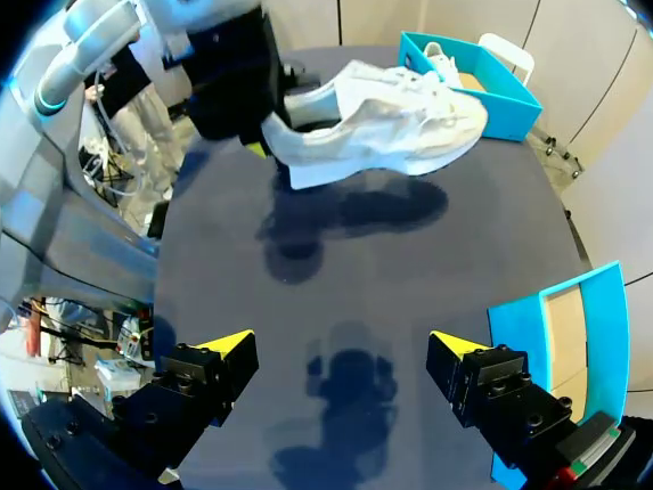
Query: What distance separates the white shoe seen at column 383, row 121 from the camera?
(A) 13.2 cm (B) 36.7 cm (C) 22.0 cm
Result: (C)
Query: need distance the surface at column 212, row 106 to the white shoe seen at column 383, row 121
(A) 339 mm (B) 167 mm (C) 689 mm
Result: (B)
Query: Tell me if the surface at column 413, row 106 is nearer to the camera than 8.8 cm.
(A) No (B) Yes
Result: (A)
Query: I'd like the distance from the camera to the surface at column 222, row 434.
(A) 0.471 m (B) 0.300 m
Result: (B)
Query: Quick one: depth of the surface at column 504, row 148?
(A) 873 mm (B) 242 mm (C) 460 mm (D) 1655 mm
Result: (C)
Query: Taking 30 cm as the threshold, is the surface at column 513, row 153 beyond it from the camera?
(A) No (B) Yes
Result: (B)
